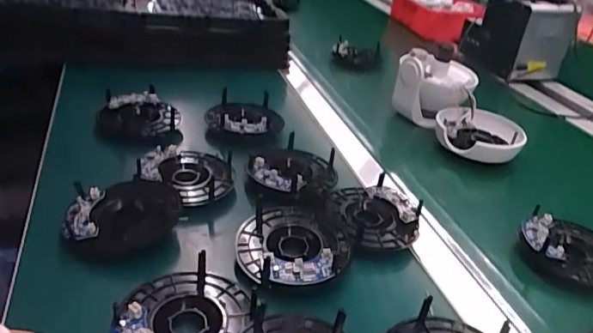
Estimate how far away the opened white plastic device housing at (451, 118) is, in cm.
71.1
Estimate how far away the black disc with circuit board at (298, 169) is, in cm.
53.9
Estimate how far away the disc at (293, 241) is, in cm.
43.3
